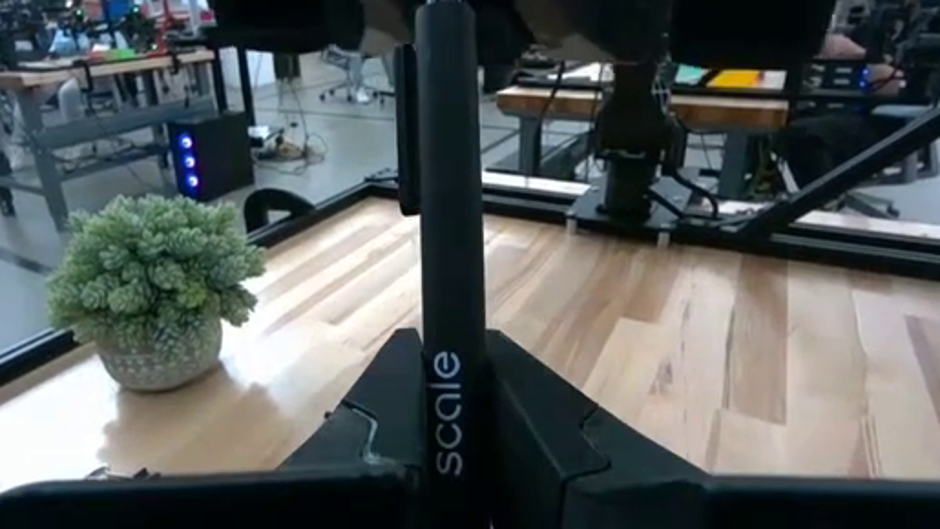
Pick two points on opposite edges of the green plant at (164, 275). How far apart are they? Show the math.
Actual span ≈ 12.9 cm
Endpoints: (66, 257), (248, 292)
Span in the image = √((248 - 66)² + (292 - 257)²) = 185 px
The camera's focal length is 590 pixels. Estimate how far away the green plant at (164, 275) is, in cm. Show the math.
Distance = focal length × actual span / span in the image = 590 × 12.9 / 185 = 41.1 cm
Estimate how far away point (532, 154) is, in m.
1.822
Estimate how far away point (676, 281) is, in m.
0.594
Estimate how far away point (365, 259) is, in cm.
67.5
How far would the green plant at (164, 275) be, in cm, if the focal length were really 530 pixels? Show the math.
Distance = focal length × actual span / span in the image = 530 × 12.9 / 185 = 37.0 cm
